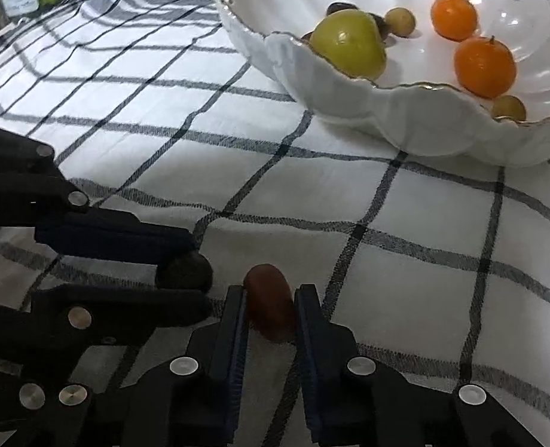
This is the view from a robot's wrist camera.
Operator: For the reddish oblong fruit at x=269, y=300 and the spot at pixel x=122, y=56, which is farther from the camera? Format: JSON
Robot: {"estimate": "spot at pixel x=122, y=56"}
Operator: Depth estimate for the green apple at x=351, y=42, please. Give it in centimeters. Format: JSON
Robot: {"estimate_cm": 18.6}
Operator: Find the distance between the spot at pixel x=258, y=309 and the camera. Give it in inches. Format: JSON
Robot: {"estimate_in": 4.9}
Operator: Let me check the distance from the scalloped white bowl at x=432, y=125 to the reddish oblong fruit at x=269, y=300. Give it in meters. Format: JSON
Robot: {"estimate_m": 0.090}
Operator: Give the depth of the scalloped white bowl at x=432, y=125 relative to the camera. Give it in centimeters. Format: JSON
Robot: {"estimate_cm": 13.2}
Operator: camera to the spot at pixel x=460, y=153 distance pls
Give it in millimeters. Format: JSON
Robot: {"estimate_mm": 147}
